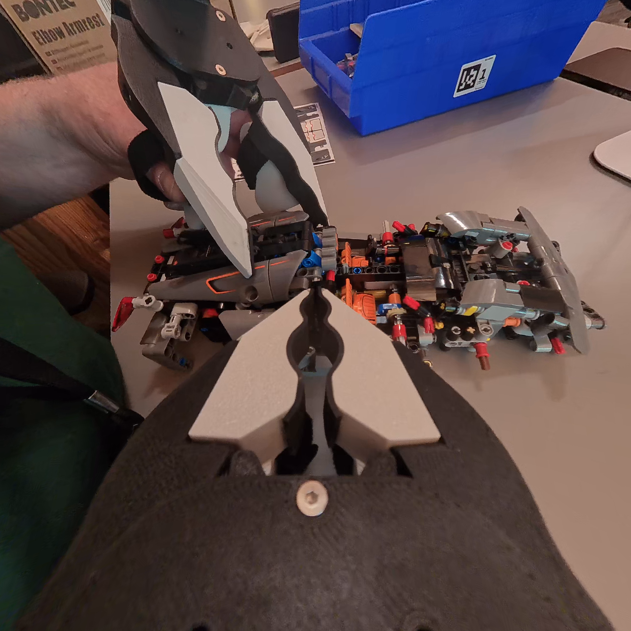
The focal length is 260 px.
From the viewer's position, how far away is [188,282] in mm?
165

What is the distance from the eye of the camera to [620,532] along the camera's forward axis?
0.123m

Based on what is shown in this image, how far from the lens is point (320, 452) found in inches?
6.13

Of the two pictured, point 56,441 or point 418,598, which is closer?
point 418,598

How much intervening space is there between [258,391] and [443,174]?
11.64 inches

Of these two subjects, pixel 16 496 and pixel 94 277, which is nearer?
pixel 16 496

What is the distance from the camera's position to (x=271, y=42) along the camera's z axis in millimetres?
484

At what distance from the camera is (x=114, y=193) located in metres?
0.329

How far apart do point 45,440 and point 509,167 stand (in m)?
0.413

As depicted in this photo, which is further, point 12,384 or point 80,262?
point 80,262

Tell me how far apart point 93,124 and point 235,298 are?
0.467 ft

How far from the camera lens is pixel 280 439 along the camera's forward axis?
0.232 ft

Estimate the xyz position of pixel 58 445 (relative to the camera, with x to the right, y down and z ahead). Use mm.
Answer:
(-135, 69, 139)

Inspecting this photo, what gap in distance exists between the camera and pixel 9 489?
115 millimetres

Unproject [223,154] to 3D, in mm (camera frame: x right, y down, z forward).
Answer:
(-70, -122, 201)

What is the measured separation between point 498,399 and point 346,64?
455 mm

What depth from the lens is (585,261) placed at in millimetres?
198

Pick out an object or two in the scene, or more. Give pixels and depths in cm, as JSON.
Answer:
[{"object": "lego car", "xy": [375, 273], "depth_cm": 17.1}, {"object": "grey table", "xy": [512, 427], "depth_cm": 15.0}]
